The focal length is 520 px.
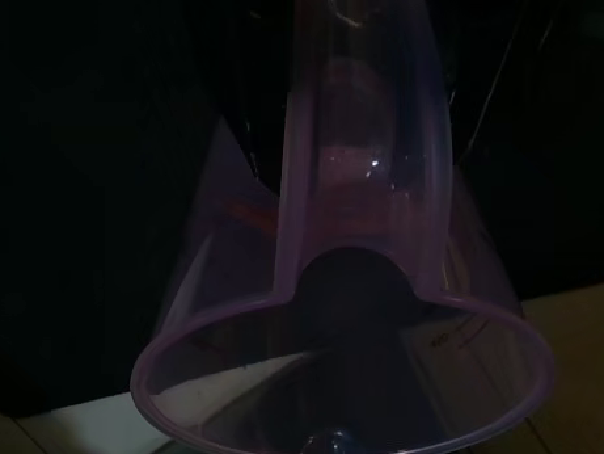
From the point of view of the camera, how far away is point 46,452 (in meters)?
0.71

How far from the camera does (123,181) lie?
608 mm

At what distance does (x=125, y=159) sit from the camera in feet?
1.98

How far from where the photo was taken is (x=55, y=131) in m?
0.60

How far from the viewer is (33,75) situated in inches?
23.19

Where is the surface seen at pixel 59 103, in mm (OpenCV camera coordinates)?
(-277, -141, 594)

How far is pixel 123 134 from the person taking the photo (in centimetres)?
59.9

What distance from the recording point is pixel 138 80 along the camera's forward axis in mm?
590

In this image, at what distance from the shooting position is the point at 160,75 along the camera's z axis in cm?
58.9

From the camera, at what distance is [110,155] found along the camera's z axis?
603 mm
